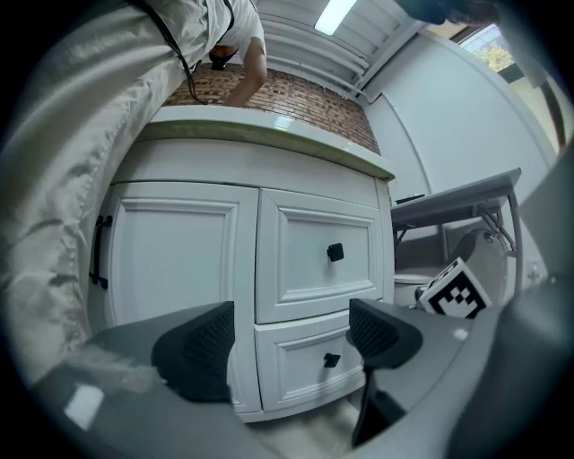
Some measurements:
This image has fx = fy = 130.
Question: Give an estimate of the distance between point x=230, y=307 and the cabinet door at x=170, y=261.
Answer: 0.160 m.

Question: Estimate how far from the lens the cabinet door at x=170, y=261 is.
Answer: 0.161 m.

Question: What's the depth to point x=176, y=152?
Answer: 0.182 m.

